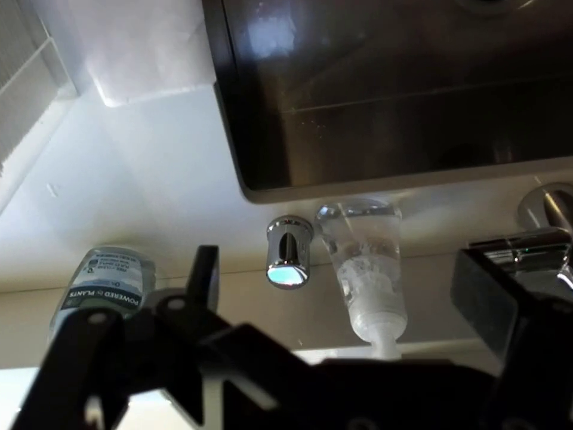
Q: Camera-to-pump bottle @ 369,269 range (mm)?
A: about 362 mm
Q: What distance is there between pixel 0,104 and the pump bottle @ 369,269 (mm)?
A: about 285 mm
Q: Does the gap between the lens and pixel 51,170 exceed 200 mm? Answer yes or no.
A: yes
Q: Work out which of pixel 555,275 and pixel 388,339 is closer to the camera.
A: pixel 388,339
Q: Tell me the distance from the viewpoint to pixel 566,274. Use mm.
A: about 371 mm
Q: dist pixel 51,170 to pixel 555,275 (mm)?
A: about 443 mm
